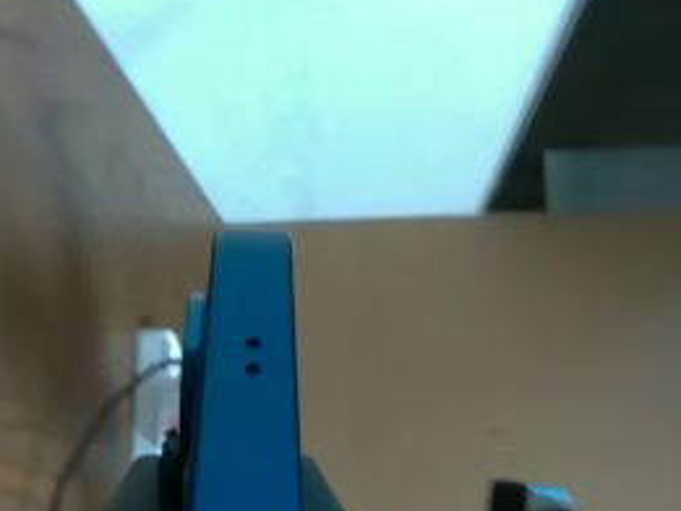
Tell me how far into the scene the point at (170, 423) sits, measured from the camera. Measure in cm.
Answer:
approximately 72.8 cm
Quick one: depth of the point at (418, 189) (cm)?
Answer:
approximately 107.6 cm
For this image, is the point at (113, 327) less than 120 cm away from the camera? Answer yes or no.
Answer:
yes
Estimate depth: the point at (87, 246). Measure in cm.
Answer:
approximately 61.3 cm
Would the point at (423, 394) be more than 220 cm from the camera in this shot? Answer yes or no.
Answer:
no
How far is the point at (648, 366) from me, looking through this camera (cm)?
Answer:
approximately 111.6 cm
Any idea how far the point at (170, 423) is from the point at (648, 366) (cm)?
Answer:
approximately 65.1 cm
